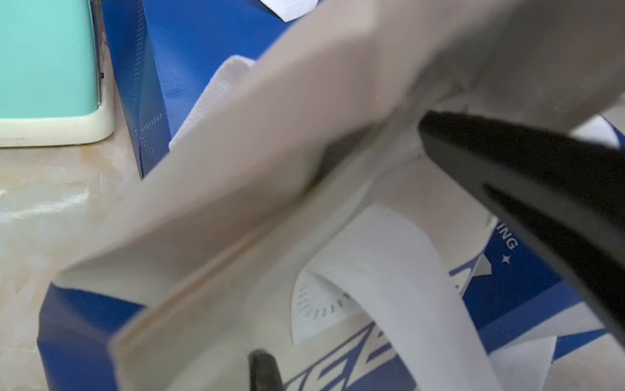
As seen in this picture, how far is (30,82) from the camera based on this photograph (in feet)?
0.939

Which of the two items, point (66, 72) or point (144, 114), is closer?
point (144, 114)

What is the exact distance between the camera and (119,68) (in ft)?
0.994

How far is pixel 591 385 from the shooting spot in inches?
15.06

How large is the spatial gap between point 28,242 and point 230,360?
0.909 ft

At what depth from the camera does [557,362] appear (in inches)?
15.19

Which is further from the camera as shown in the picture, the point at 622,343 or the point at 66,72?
the point at 66,72

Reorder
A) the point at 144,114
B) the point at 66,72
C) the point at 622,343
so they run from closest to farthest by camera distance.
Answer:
1. the point at 622,343
2. the point at 144,114
3. the point at 66,72

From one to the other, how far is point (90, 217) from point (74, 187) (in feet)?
0.128

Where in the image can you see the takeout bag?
(283, 136)

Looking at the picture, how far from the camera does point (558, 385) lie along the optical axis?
0.370 meters

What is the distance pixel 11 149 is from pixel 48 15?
13.5 centimetres

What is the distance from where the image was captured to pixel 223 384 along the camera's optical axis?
0.078 meters

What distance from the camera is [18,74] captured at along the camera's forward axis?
10.90 inches

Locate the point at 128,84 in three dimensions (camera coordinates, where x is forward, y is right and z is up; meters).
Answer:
(0.292, -0.157, 0.089)

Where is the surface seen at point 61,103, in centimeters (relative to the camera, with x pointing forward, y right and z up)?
(31.1, -23.6, 8.1)

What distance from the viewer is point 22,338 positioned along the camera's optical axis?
8.86 inches

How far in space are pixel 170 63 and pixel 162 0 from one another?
4.6 centimetres
